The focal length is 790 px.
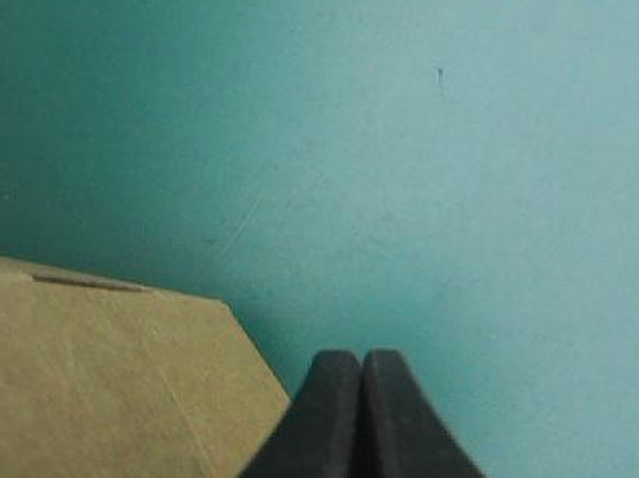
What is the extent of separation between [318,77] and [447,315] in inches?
4.34

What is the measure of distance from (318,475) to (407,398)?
0.071ft

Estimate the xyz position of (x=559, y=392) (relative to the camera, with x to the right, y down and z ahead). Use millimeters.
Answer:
(93, 59, 308)

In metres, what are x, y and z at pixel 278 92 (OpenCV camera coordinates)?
(-0.017, -0.061, 0.327)

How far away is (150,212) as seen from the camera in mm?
327

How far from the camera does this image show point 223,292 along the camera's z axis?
0.320 m

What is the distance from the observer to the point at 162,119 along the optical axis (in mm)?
330

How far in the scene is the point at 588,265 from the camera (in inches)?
12.21

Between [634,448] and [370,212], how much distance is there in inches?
5.31

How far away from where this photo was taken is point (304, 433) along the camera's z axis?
0.093 meters

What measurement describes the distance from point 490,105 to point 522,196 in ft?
0.130

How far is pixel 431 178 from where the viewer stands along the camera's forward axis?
31.8 cm

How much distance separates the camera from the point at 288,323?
0.316 metres

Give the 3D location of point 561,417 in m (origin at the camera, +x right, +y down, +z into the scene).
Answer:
(0.093, 0.069, 0.307)

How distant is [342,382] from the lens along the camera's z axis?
0.106m

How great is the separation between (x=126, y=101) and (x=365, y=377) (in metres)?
0.251

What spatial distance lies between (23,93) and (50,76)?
0.044 ft

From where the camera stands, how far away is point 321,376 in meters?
0.108
